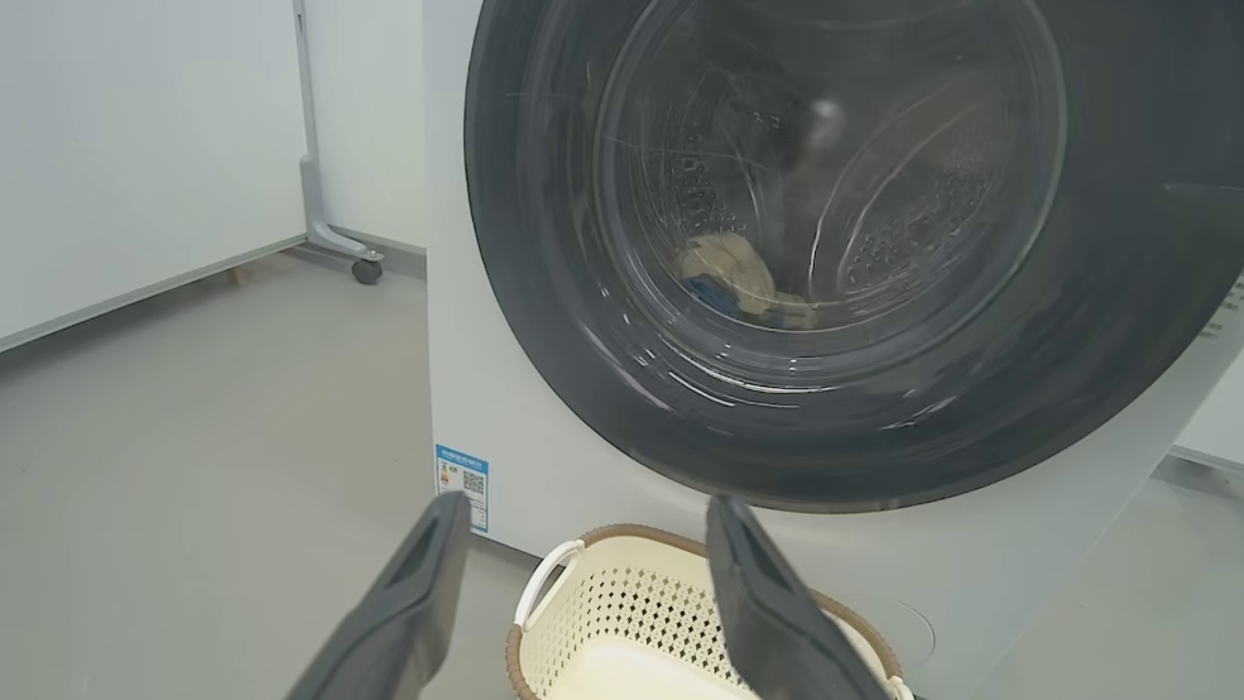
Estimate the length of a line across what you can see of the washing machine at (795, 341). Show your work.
Physical size ≈ 59.8 cm
Edge pixels: (431, 341), (1243, 341)
Size in the image = 1243 − 431 = 812 px
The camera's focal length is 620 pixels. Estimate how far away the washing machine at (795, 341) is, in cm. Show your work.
Distance from the camera = focal length × physical size ÷ size in the image = 620 × 59.8 ÷ 812 = 45.7 cm
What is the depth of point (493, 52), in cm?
40.5
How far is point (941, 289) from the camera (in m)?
0.431
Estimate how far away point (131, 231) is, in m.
1.078
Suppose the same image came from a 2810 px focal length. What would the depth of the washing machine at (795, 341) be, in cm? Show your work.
Distance from the camera = focal length × physical size ÷ size in the image = 2810 × 59.8 ÷ 812 = 206.9 cm
